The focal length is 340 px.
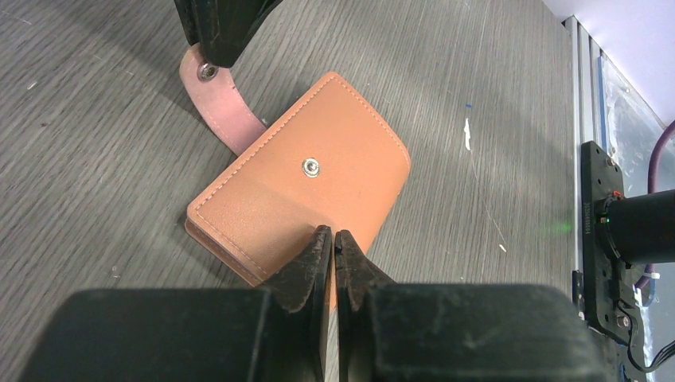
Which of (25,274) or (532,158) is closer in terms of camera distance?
(25,274)

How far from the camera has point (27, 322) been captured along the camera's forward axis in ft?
0.36

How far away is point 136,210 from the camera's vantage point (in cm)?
13.6

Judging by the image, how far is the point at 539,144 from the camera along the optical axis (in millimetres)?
328

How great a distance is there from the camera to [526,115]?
1.076 feet

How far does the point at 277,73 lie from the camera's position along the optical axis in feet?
0.61

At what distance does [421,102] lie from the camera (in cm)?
24.8

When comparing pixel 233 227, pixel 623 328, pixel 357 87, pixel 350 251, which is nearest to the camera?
pixel 350 251

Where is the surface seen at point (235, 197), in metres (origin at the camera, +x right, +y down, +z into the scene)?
(-0.040, 0.002, 0.136)

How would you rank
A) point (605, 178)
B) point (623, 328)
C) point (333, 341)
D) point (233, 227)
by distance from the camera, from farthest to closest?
point (605, 178), point (623, 328), point (333, 341), point (233, 227)

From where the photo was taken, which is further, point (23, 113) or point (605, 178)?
point (605, 178)

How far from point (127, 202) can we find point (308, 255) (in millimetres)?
80

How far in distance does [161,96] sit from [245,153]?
48 mm

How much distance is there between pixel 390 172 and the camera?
7.15 inches

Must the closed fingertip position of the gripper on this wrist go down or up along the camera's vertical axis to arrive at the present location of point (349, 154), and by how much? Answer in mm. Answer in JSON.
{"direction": "up", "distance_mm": 37}

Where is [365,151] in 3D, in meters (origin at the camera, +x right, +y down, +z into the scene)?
(0.015, -0.021, 0.176)

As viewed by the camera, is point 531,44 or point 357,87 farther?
point 531,44

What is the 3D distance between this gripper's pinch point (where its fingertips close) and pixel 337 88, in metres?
0.08

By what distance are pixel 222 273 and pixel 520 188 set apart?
0.829ft

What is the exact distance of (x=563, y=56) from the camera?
42.0 centimetres

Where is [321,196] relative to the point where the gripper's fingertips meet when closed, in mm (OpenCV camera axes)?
(-5, -16, 6)

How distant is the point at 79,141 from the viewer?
13.1 cm

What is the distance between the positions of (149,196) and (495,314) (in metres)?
0.14

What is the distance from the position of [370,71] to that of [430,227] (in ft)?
0.36

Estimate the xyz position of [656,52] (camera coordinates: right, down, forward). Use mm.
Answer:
(446, -197, 476)

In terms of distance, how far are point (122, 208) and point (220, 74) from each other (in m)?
0.07

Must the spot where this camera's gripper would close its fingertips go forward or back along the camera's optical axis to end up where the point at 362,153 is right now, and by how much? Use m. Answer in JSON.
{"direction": "forward", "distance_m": 0.025}
